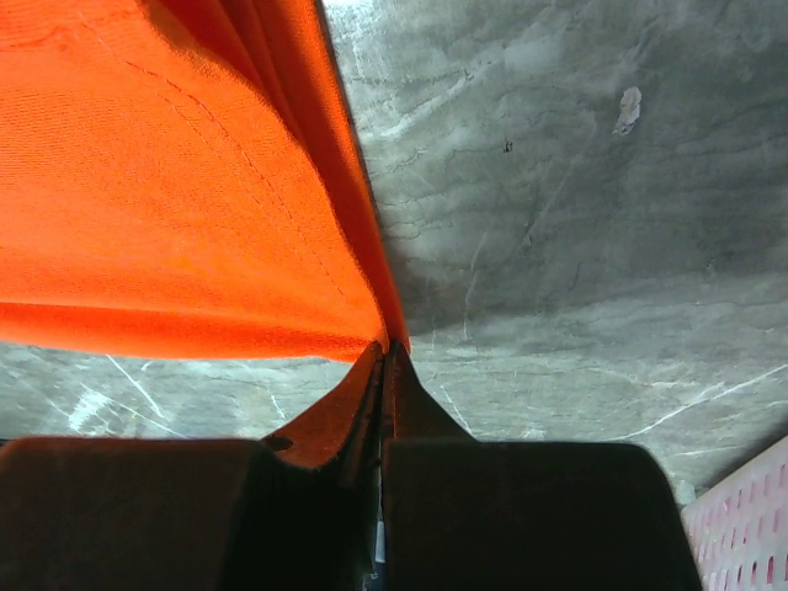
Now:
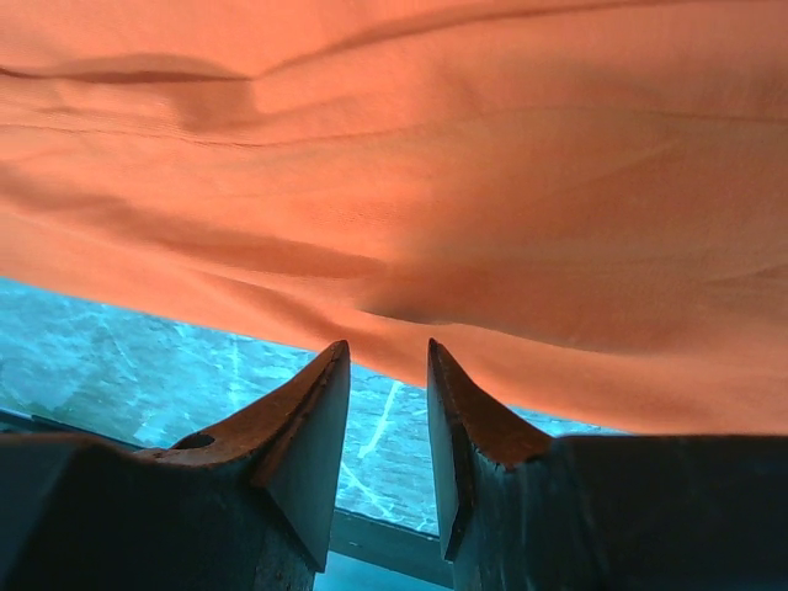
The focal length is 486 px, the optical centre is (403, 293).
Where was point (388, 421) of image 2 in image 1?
[137, 381]
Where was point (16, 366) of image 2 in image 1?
out of view
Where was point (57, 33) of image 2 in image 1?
out of view
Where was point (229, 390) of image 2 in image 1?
[16, 379]
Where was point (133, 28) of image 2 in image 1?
out of view
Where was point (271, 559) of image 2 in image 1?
on the gripper
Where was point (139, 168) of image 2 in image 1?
out of view
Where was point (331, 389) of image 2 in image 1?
on the gripper
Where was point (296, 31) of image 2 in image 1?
out of view
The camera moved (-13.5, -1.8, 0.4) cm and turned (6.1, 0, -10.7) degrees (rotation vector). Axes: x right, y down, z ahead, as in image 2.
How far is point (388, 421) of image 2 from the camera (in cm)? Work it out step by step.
In image 1: (137, 381)
Lens distortion: small
Without the rotation = (137, 381) rotated by (-6.1, 0, 10.7) degrees = (115, 383)
Disparity in x = 115 − 388 = -273 px
Pixels from centre = 115 − 403 = -288 px
Depth = (focal length × move right − pixels from centre × move ahead) / disparity = (486 × (-13.5) − (-288) × 0.4) / (-273) = (-6561 − (-115.2)) / (-273) = -6445.8 / (-273) = 23.6 cm
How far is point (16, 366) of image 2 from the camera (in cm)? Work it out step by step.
In image 1: out of view, so can't triangulate
Depth ≈ 36.5 cm
